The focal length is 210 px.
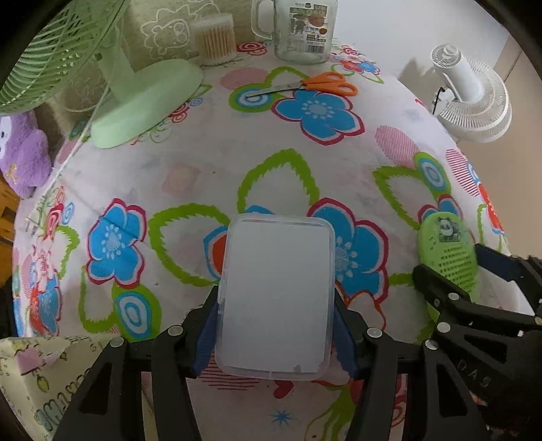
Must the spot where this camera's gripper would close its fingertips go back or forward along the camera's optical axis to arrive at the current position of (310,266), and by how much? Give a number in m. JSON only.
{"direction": "back", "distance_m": 0.031}

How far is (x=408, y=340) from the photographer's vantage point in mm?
112

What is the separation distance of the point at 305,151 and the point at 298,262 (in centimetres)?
9.9

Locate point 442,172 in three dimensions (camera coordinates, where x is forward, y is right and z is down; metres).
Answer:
(0.153, 0.174, -0.065)

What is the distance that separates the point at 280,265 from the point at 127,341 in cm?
8.1

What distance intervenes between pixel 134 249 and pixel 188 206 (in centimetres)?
5.5

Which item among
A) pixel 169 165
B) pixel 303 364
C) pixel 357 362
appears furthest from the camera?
pixel 169 165

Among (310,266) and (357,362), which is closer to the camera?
(357,362)

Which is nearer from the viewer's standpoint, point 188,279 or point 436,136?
point 188,279

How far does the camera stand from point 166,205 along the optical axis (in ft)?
0.472

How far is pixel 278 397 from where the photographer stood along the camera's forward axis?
10.4cm

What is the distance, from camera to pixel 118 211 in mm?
144

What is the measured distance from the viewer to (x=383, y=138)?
162mm

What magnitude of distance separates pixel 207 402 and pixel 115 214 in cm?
16.6

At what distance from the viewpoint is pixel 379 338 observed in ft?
0.223

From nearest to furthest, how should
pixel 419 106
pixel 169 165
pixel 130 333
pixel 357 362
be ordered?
pixel 357 362, pixel 130 333, pixel 169 165, pixel 419 106

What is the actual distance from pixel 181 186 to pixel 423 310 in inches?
8.18

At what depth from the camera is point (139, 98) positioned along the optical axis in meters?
0.166

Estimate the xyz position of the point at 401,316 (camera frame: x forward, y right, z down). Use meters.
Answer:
(0.117, 0.089, 0.055)

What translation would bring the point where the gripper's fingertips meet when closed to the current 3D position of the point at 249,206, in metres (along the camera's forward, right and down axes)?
(0.012, -0.016, -0.056)

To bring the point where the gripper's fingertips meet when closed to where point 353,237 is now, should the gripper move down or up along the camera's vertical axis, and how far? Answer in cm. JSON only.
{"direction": "up", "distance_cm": 3.4}

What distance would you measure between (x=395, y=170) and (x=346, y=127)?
0.061 m

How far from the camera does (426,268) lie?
0.111 metres

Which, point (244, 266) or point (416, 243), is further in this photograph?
point (416, 243)

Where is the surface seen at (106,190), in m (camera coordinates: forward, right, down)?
(0.151, -0.162, -0.045)

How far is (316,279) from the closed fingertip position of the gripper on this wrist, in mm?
42

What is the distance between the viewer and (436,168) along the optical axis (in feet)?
0.505
